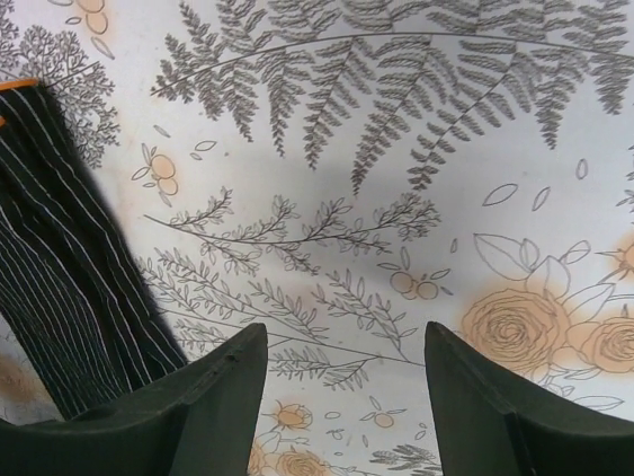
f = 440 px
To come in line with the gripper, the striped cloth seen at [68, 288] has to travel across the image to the right.
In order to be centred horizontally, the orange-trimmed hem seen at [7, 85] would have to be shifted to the right.
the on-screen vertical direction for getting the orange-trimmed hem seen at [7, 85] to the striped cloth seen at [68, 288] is down
